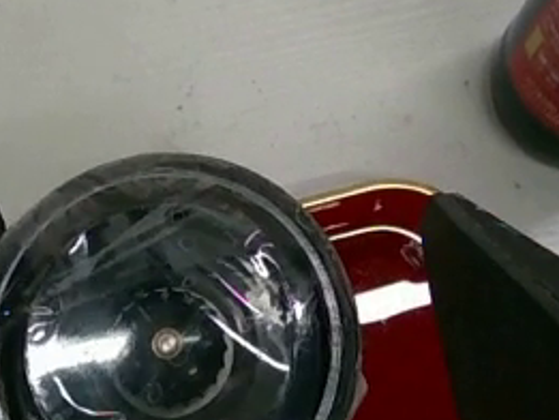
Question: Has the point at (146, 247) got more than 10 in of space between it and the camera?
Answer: no

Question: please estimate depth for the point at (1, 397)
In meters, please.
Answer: The point at (1, 397) sits about 0.117 m away.

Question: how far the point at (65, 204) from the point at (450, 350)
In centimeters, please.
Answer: Roughly 6.4 cm in a straight line.

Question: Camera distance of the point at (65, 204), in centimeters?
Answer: I'd estimate 12.5 cm.

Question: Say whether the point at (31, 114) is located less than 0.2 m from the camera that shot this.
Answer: no

